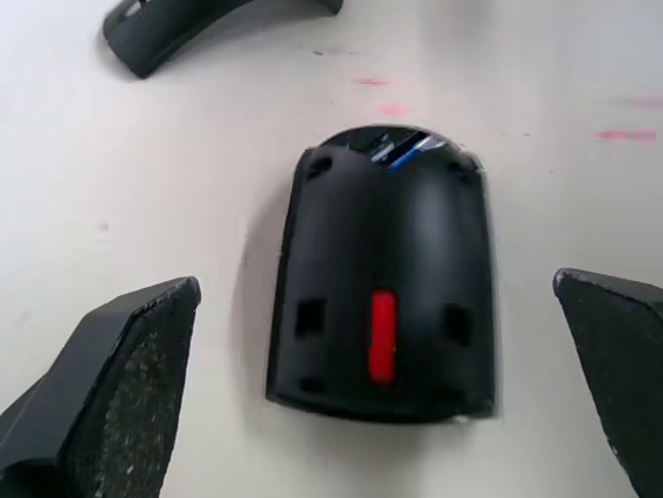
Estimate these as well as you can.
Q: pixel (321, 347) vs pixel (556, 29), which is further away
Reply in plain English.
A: Pixel (556, 29) is more distant.
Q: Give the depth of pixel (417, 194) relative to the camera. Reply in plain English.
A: Roughly 15.3 cm.
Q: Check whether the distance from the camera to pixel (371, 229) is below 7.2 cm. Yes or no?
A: no
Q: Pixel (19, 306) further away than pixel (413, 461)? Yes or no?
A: yes
